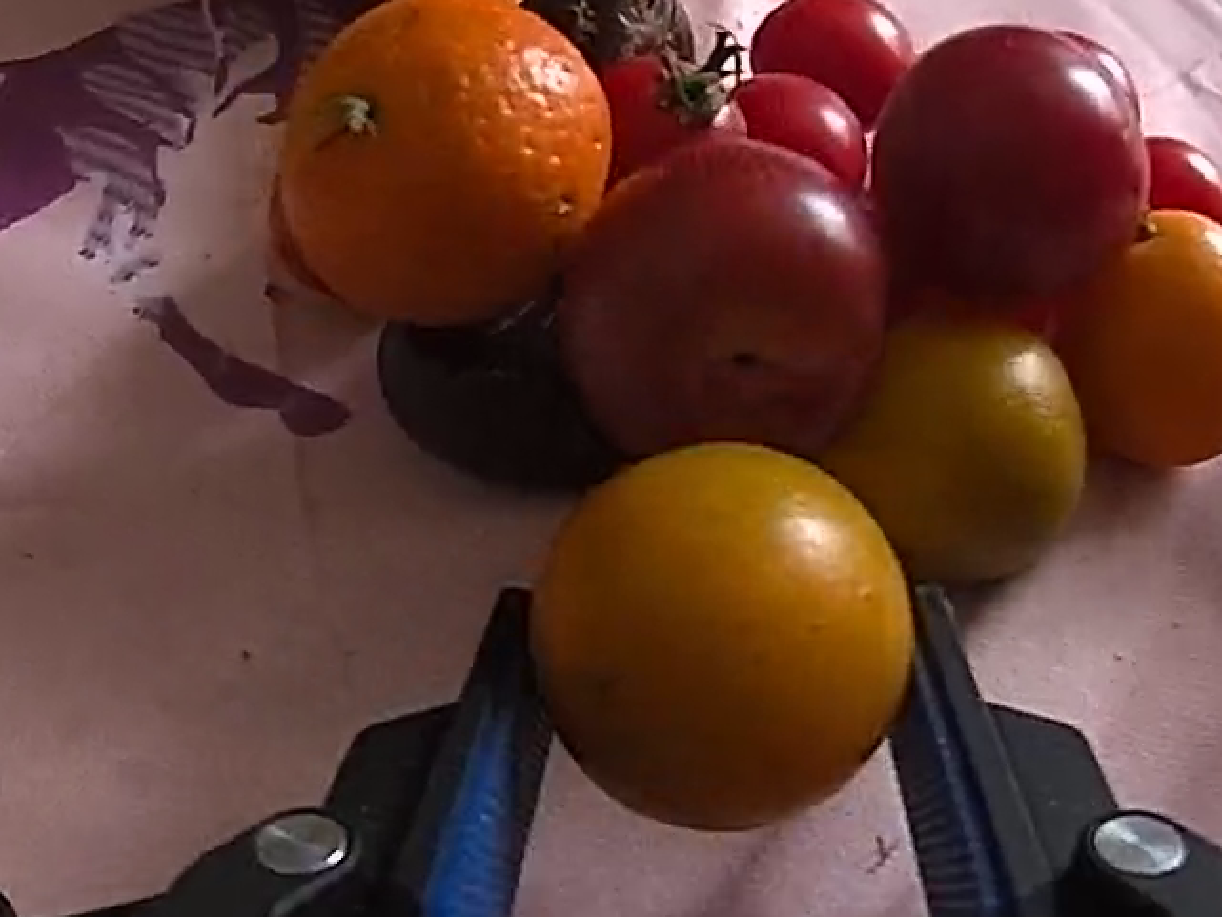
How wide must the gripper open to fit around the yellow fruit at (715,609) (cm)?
approximately 3.5 centimetres

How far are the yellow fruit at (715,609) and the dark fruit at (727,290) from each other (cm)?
approximately 4.5 centimetres

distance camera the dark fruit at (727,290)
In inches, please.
approximately 5.2 inches

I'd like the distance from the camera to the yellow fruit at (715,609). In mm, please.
approximately 96 millimetres

